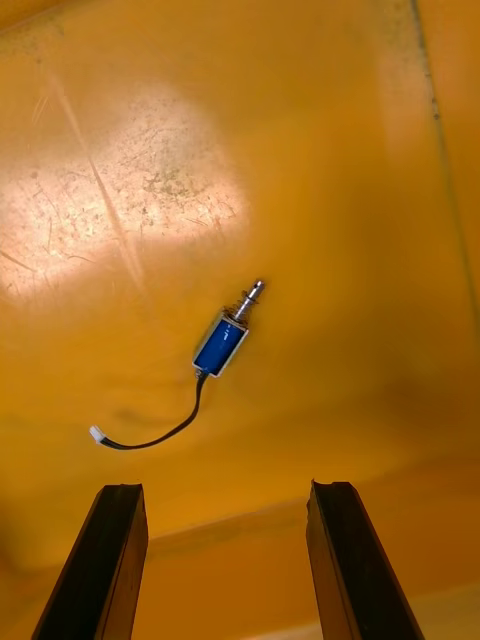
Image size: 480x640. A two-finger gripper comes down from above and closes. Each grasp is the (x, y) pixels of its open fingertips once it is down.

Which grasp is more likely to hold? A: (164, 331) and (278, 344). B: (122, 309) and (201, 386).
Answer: A

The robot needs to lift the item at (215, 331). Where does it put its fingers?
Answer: [[192, 314], [257, 353]]

